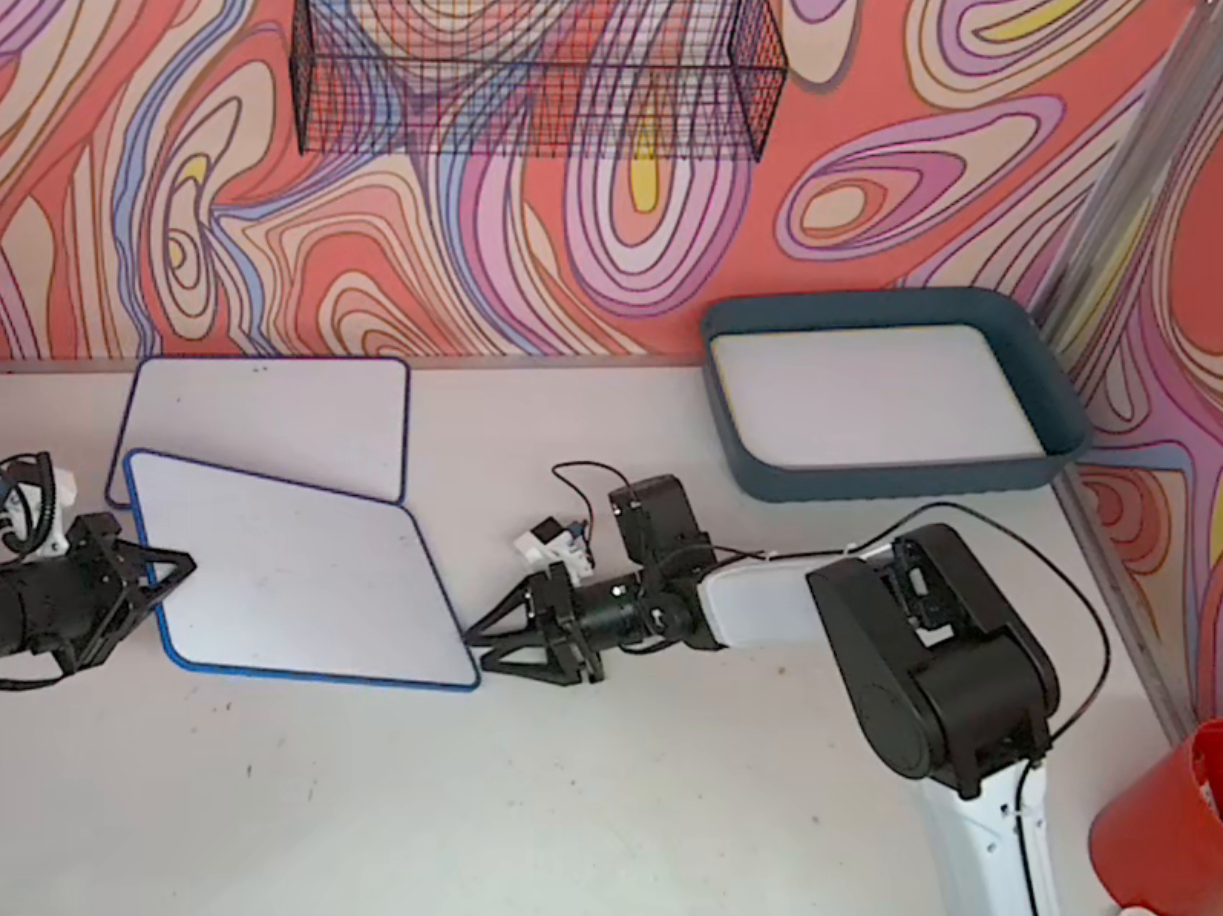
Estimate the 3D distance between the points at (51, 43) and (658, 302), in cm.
65.2
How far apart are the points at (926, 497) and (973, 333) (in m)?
0.236
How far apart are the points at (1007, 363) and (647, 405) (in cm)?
38.0
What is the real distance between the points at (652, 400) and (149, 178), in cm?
56.7
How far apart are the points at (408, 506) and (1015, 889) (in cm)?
62.2
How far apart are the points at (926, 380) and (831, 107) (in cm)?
31.9
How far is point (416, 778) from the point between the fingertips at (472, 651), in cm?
11.8
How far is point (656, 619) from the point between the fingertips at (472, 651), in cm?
17.9
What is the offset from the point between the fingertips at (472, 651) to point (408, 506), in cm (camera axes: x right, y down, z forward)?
-6.0, -12.3, 12.1
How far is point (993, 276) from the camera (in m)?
1.199
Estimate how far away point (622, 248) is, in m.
1.158
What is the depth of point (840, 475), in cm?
110.0
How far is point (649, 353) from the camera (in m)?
1.259
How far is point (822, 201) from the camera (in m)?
1.125
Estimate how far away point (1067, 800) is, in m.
0.910
